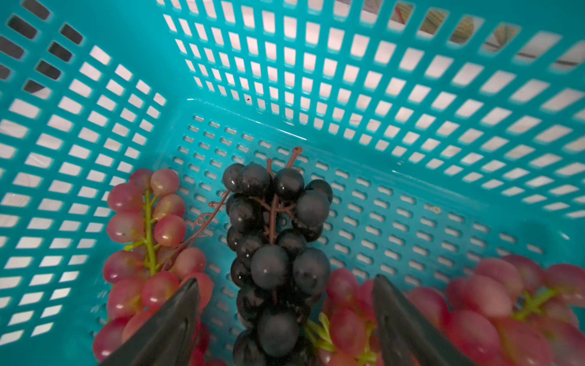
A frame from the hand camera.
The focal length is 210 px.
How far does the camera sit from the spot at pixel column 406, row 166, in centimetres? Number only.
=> 14.3
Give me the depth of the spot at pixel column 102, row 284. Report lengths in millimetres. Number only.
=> 151
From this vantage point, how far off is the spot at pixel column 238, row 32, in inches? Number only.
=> 4.1
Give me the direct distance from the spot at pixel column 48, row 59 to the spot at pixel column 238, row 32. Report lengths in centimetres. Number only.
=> 9.8
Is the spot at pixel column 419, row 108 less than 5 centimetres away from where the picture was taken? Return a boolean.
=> false
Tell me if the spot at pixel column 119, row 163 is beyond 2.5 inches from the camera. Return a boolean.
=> true
